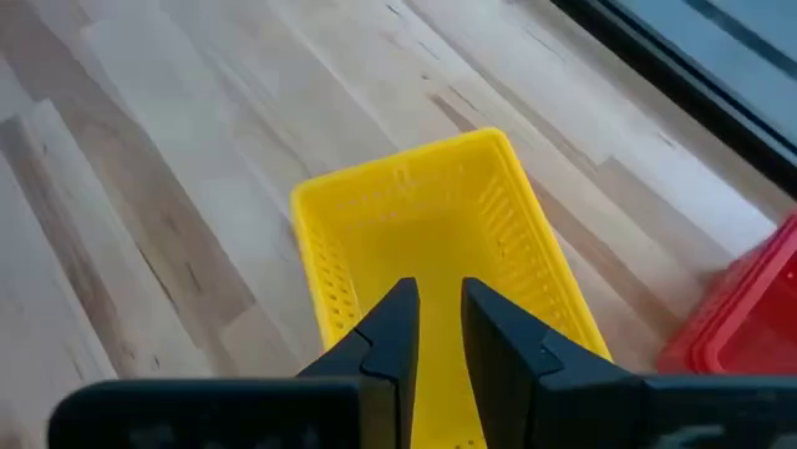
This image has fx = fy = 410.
The gap from the gripper tips to the yellow basket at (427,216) is around 148 mm.
